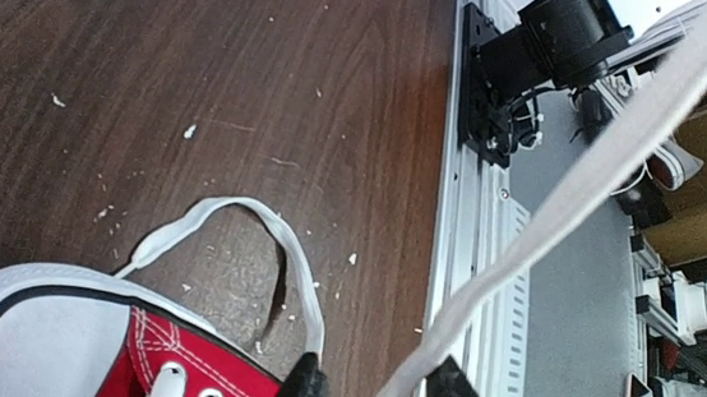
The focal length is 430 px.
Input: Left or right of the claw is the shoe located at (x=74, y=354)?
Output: left
